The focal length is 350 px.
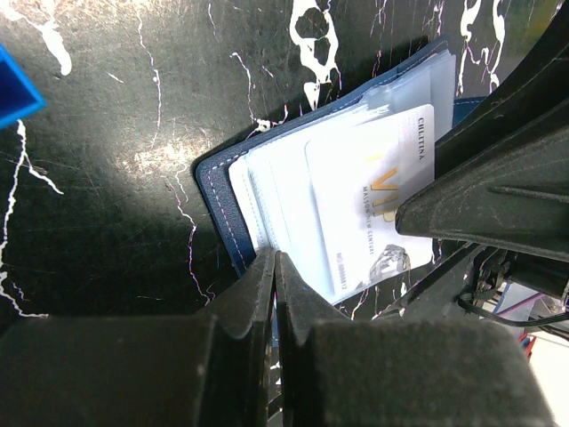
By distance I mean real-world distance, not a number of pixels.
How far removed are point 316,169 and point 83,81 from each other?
0.082 metres

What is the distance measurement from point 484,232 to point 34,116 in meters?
0.156

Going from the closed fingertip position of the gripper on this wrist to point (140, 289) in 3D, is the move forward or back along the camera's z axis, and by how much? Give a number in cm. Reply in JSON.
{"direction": "back", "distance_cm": 2.9}

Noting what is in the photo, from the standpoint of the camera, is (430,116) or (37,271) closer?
(37,271)

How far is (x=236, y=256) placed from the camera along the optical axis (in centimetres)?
14.0

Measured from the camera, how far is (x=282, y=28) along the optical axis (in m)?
0.126

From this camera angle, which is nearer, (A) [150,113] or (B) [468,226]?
(A) [150,113]

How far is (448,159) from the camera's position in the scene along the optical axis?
0.151 m

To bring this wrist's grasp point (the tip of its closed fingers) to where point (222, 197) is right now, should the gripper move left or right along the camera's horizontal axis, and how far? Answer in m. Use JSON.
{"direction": "left", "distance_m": 0.018}

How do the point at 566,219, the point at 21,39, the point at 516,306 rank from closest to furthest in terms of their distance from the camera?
the point at 21,39 < the point at 566,219 < the point at 516,306

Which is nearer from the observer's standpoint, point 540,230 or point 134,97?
point 134,97

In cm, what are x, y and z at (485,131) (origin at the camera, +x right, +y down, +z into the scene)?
(8.7, -3.6, 14.5)

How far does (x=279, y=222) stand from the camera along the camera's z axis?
0.141m

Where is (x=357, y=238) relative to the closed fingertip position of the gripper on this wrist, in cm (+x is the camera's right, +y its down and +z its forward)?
(3.9, -0.8, 1.1)

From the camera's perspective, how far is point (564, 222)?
134 millimetres

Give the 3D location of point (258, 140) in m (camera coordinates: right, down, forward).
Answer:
(-0.007, -0.028, 0.130)

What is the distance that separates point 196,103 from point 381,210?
0.091m

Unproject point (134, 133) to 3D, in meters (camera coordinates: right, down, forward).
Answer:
(-0.043, -0.025, 0.104)

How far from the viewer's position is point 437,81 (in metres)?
0.169

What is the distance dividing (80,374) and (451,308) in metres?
0.380

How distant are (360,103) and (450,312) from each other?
0.958ft

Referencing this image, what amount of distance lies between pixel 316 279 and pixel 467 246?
0.225m

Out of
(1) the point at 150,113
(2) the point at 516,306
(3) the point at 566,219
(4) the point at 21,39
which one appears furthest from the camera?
(2) the point at 516,306

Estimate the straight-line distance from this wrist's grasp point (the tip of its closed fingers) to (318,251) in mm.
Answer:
22

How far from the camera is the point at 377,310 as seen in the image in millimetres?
240

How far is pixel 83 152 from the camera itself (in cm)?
9.7

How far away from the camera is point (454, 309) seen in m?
0.358
